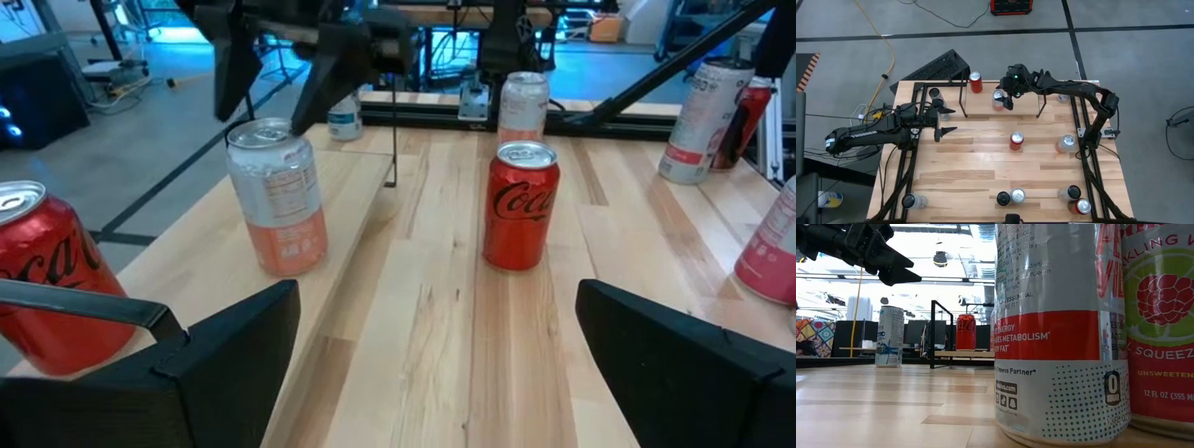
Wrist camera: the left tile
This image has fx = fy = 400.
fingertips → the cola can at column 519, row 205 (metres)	0.274
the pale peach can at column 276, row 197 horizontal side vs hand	left
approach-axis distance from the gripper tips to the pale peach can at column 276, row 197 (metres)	0.203
